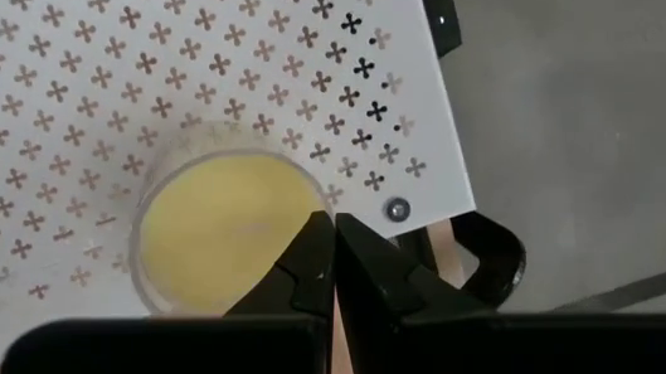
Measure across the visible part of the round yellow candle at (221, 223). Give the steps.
Physical size: about 5.2 cm
Endpoints: (159, 293), (279, 158)
Size in the image = sqrt((279 - 159)^2 + (293 - 158)^2) = 181 px
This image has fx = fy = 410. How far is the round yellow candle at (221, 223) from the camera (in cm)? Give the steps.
Depth = focal length * physical size / size in the image = 410 * 5.2 / 181 = 11.8 cm
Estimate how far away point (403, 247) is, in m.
0.30
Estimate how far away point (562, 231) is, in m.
1.26
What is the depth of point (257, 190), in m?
0.12
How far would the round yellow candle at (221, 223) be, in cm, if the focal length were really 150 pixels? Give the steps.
Depth = focal length * physical size / size in the image = 150 * 5.2 / 181 = 4.3 cm
